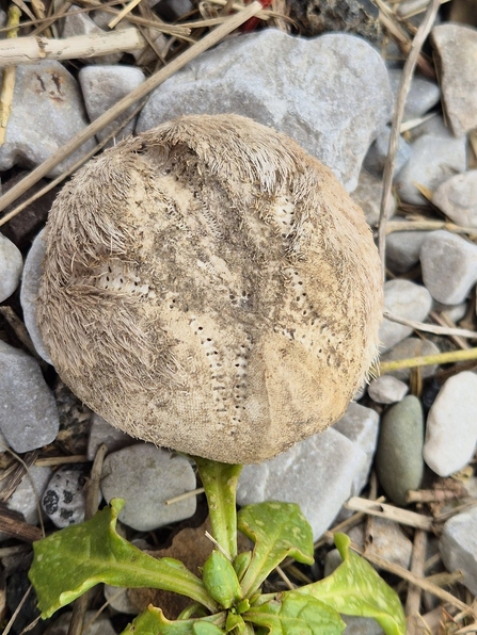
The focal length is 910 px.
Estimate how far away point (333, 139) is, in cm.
17.6
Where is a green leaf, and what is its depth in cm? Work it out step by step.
Location: (104, 565)
Endpoints: (35, 558), (202, 582)
Span in pixels = √((202 - 35)² + (582 - 558)²) = 169 px
Real span ≈ 2.9 cm
Depth = focal length · real span / span in pixels = 910 · 2.9 / 169 = 15.6 cm
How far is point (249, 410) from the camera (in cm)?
15.0
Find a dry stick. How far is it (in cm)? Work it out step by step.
Location: (412, 587)
Endpoints: (410, 634), (420, 530)
Span in pixels = √((420 - 410)² + (634 - 530)²) = 104 px
Real span ≈ 2.1 cm
Depth = focal length · real span / span in pixels = 910 · 2.1 / 104 = 18.4 cm
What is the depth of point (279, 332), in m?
0.147
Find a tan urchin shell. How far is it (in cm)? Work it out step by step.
Location: (211, 288)
Endpoints: (80, 173), (343, 409)
Span in pixels = √((343 - 80)² + (409 - 173)²) = 353 px
Real span ≈ 5.8 cm
Depth = focal length · real span / span in pixels = 910 · 5.8 / 353 = 15.0 cm
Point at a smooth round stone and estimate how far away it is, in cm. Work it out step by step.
Location: (400, 450)
Endpoints: (396, 503), (406, 396)
Span in pixels = √((406 - 396)² + (503 - 396)²) = 107 px
Real span ≈ 2.2 cm
Depth = focal length · real span / span in pixels = 910 · 2.2 / 107 = 18.7 cm
